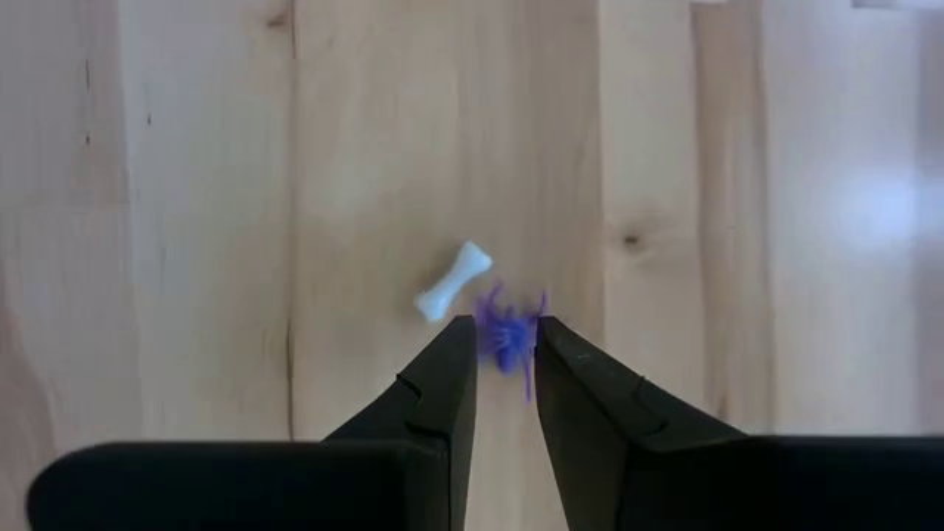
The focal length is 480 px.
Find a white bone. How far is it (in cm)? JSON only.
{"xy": [455, 282], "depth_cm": 13.9}
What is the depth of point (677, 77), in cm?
14.9
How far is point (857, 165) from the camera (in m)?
0.16
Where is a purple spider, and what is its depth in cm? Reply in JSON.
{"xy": [509, 332], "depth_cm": 14.3}
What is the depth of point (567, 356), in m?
0.08
